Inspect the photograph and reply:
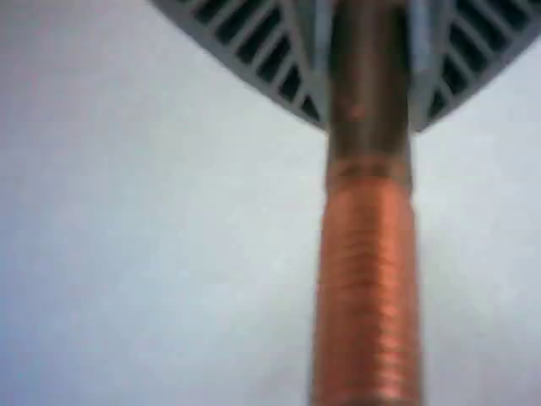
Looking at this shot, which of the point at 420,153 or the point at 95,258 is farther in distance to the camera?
the point at 95,258

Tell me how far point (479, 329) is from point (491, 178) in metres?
0.084

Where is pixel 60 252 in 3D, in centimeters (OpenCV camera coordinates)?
(-10.6, 2.9, 20.3)

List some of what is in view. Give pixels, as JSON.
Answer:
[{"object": "copper-coloured bolt", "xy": [368, 255]}]

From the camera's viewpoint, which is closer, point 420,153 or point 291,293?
point 420,153

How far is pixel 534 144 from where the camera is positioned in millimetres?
123

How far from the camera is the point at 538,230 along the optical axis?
142 mm

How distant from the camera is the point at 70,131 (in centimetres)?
16.0

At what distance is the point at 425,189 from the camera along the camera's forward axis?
0.465 feet

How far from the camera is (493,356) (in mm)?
187

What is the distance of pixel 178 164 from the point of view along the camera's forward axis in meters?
0.158

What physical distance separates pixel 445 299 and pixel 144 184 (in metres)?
0.143

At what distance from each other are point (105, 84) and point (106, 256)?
0.097 meters

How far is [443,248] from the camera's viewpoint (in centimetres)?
15.6

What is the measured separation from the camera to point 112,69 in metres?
0.139

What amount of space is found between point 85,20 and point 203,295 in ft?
0.456

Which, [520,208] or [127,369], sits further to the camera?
[127,369]

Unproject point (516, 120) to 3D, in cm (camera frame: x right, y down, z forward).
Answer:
(8.0, -2.4, 12.0)
